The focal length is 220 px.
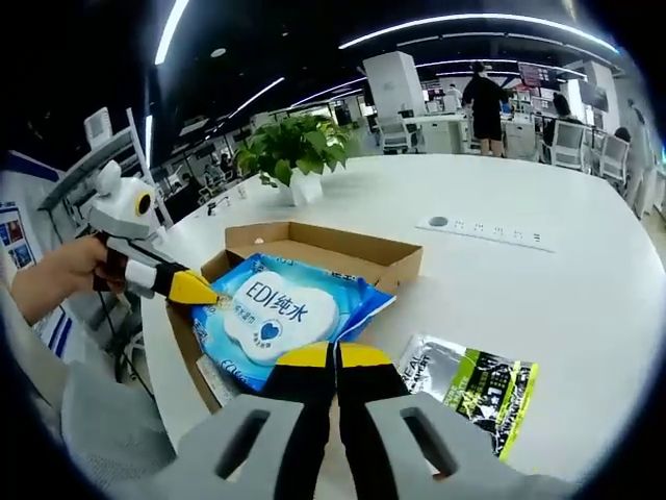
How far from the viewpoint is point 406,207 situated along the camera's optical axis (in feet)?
1.628

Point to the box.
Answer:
(323, 245)

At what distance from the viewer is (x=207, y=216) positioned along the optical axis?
3.539 feet

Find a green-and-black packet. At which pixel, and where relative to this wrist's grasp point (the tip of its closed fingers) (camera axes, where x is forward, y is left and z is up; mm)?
[474,385], offset (23, -128, -83)

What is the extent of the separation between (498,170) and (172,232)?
5.614 ft

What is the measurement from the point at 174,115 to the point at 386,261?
562.1 cm

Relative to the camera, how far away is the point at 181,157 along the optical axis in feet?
16.042

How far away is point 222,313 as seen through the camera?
0.559 feet

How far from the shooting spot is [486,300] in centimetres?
22.9

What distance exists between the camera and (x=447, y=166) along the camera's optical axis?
675 mm

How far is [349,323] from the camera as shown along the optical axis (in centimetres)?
12.8

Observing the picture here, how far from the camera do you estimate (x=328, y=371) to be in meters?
0.082

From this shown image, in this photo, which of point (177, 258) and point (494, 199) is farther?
point (177, 258)

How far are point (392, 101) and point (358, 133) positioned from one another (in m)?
1.235

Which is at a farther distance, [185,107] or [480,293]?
[185,107]

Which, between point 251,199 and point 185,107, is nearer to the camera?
point 251,199

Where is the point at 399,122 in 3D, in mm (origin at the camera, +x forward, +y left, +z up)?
(2731, -951, 1805)

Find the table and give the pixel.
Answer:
(541,302)

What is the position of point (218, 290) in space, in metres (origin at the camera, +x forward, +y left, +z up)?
(0.196, 0.116, -0.044)

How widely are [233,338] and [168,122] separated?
586.7cm
